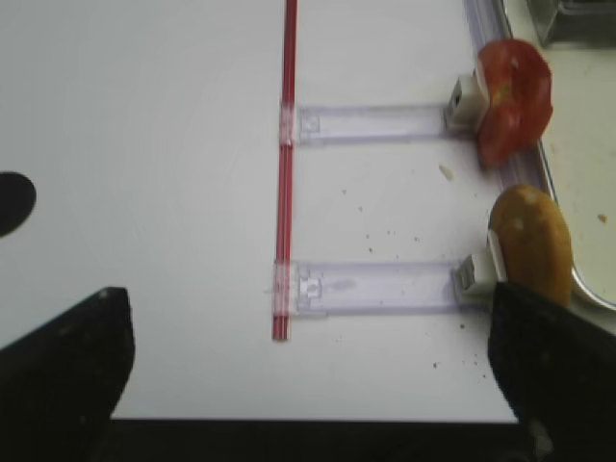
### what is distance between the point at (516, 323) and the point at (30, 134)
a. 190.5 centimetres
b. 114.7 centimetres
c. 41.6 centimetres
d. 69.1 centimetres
c. 41.6 centimetres

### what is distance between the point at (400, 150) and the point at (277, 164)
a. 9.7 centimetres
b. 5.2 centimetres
a. 9.7 centimetres

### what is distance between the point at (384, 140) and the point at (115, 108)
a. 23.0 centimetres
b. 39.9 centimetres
a. 23.0 centimetres

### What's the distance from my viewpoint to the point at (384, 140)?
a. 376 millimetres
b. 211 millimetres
a. 376 millimetres

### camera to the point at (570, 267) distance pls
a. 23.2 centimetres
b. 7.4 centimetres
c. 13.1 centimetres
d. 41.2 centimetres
a. 23.2 centimetres

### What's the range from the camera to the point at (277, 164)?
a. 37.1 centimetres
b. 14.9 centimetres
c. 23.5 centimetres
a. 37.1 centimetres

